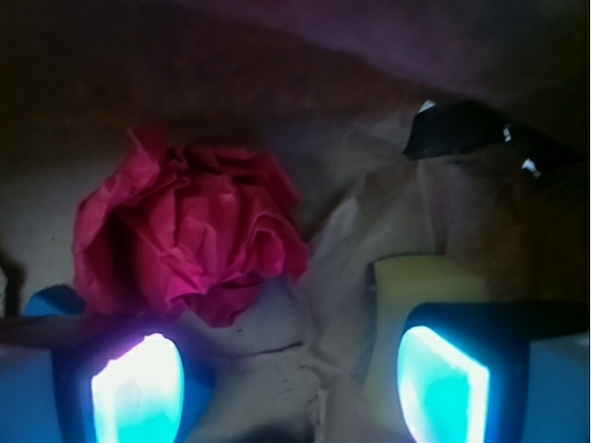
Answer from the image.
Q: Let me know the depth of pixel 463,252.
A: approx. 0.105 m
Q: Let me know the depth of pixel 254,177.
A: approx. 0.081 m
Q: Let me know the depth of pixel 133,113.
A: approx. 0.090 m
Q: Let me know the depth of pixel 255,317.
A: approx. 0.109 m
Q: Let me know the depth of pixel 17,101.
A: approx. 0.079 m
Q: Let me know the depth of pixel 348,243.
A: approx. 0.107 m
